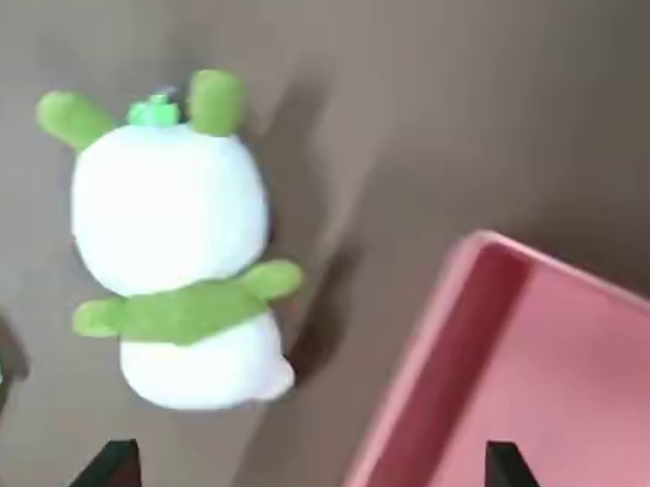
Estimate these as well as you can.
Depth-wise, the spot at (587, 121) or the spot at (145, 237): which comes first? spot at (145, 237)
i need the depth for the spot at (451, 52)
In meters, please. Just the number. 0.439
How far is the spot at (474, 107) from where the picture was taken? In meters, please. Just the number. 0.440
